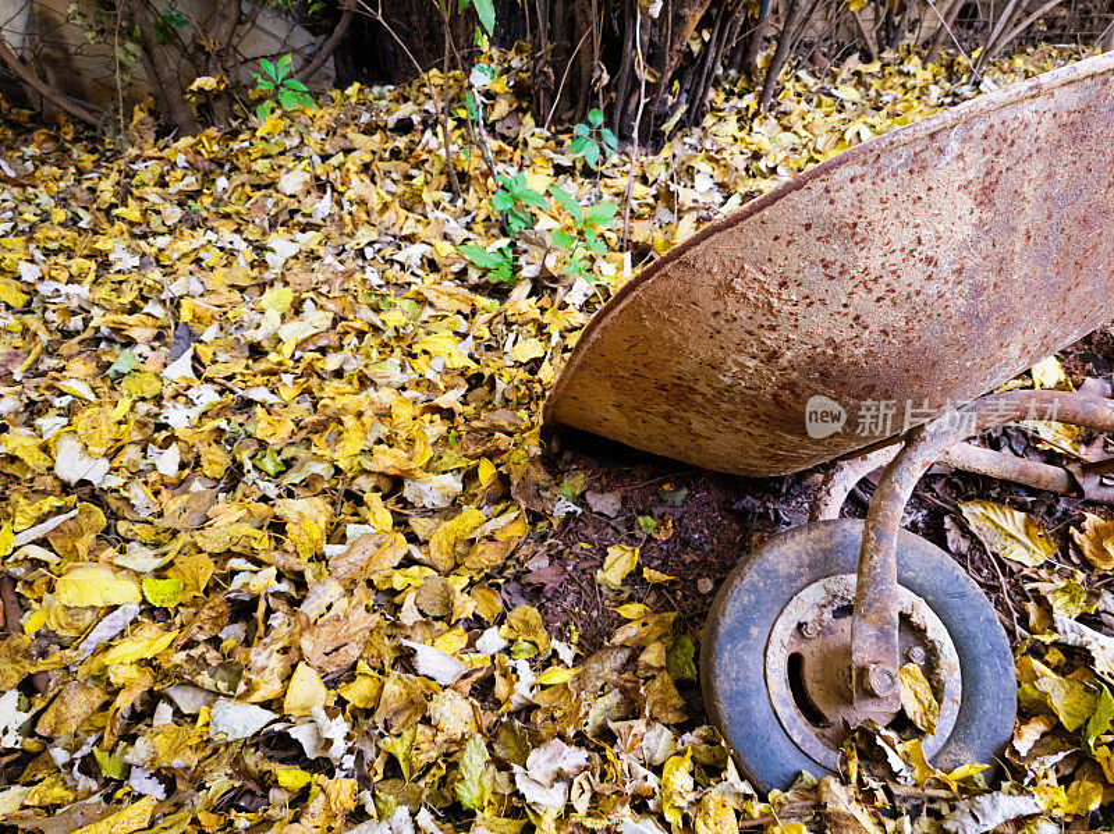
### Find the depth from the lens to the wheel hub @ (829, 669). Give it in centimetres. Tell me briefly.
85cm or so.

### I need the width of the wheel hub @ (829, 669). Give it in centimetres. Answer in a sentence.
I'd say 21cm.

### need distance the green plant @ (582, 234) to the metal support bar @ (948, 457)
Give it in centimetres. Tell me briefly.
Approximately 78cm.

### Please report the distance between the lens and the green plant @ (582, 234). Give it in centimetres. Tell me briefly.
Maybe 149cm.

